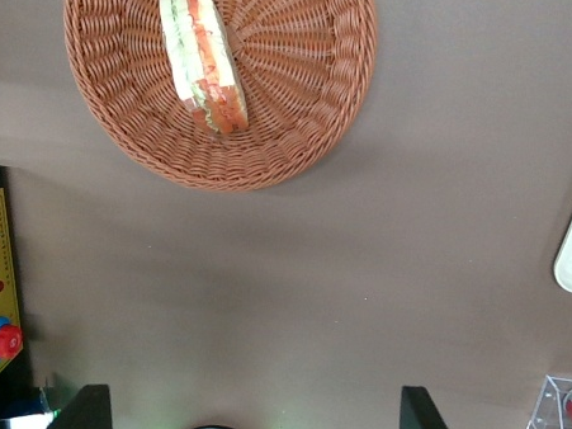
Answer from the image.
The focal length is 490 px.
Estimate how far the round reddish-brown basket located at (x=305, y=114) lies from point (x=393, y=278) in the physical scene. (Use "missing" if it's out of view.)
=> 8.9 inches.
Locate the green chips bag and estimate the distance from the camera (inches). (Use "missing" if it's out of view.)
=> missing
